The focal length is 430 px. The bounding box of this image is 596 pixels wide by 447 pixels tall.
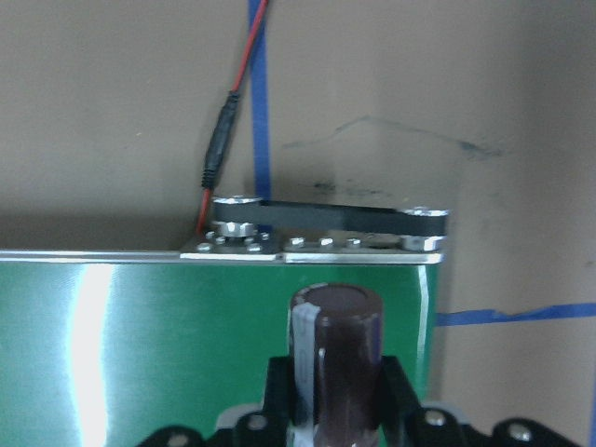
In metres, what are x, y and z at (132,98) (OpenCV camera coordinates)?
(-0.095, -0.068, 0.239)

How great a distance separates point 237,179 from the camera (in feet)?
0.816

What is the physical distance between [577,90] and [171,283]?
0.249 metres

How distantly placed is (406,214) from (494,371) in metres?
0.155

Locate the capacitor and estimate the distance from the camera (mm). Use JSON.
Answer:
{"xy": [338, 359], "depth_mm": 124}

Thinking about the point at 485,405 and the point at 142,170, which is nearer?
the point at 142,170

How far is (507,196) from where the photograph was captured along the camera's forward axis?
0.851 feet

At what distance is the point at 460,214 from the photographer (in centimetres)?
26.0

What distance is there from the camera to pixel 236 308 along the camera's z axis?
0.633ft

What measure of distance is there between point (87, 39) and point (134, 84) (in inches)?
1.32

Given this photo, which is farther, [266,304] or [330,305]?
[266,304]

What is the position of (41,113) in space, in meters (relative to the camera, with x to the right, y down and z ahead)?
(-0.146, -0.060, 0.238)

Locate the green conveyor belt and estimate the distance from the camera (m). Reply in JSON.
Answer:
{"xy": [140, 336], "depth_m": 0.196}

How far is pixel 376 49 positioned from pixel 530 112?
9.8 cm

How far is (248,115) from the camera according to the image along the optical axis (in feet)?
0.799

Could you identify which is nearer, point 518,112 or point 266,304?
point 266,304

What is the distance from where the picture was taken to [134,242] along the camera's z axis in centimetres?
25.2

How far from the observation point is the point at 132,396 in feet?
0.657

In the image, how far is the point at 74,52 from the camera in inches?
9.20
